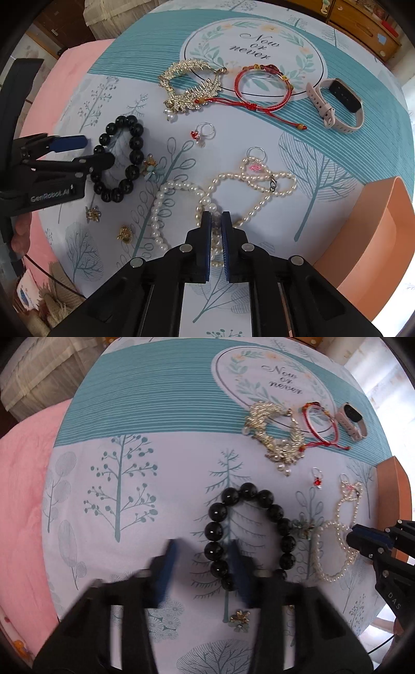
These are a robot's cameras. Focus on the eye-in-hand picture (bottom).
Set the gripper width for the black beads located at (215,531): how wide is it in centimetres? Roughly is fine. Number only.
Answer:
1
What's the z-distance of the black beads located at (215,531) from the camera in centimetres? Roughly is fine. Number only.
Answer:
9
